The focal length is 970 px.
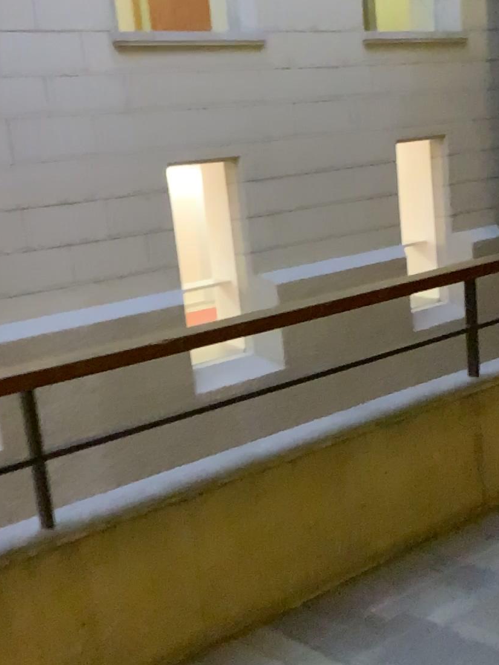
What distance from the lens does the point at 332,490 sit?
125 inches

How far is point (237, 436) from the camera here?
318cm

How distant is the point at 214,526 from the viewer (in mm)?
2874

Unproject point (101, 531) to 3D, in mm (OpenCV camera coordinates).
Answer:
(-404, 543, 2626)

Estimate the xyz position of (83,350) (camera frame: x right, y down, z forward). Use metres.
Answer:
(-0.46, 0.05, 2.67)

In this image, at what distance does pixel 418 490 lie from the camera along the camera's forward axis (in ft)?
11.4

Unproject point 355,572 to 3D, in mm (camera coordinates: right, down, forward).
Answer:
(359, 814, 3244)

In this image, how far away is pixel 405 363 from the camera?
372 centimetres

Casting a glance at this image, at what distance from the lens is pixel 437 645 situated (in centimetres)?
269

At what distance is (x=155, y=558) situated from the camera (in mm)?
2742

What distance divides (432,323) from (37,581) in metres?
1.87

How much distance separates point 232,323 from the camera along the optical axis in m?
2.94

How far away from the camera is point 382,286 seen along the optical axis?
3367 millimetres
